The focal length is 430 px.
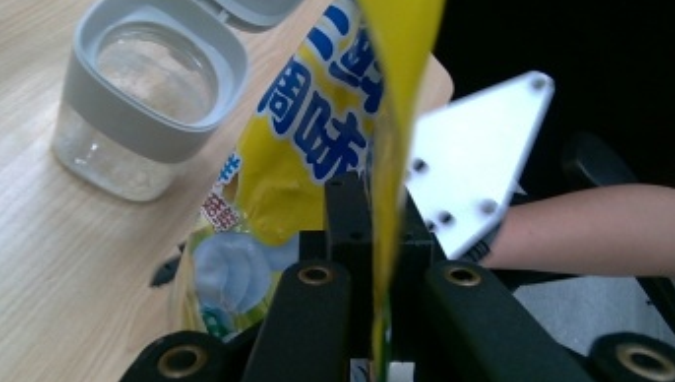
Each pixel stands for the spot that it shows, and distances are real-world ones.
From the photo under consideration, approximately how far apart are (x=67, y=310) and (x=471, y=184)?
0.217 m

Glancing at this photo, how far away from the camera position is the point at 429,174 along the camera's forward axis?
16.7cm

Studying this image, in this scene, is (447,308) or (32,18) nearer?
(447,308)

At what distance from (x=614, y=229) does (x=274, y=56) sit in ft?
1.013

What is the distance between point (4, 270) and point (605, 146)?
0.544 meters

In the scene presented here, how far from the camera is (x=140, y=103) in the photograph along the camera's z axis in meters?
0.183

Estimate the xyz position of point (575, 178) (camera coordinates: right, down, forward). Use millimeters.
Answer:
(239, -13, 439)

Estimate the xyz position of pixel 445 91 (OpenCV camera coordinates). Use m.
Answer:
(0.134, -0.124, 0.542)

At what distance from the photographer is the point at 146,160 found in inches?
8.47

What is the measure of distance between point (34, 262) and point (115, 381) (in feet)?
0.255

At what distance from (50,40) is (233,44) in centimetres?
13.8

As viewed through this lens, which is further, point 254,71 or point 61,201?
point 254,71

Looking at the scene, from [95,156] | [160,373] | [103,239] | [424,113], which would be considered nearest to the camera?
[160,373]

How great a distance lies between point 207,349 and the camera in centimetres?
6.0

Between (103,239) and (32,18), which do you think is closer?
(103,239)

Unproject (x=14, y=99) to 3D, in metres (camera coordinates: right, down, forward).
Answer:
(-0.191, -0.054, 0.245)

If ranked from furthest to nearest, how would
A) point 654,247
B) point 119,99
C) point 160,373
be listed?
point 654,247 → point 119,99 → point 160,373

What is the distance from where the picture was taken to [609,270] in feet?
1.104

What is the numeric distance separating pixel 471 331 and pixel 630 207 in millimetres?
333

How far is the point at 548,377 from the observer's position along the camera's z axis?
0.174ft

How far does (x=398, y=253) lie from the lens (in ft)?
0.269

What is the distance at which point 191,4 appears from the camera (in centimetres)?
22.0

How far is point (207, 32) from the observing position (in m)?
0.230
